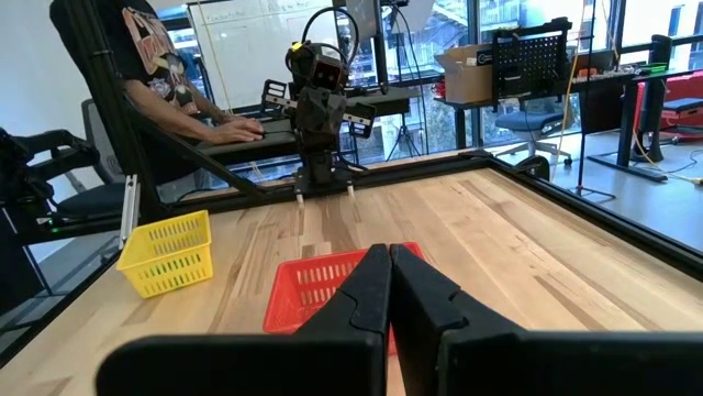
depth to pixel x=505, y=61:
86.0 in
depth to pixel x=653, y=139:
120.9 in
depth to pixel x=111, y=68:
25.0 in
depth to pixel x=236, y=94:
120.5 in
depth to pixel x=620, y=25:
148.2 in
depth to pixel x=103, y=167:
90.1 in
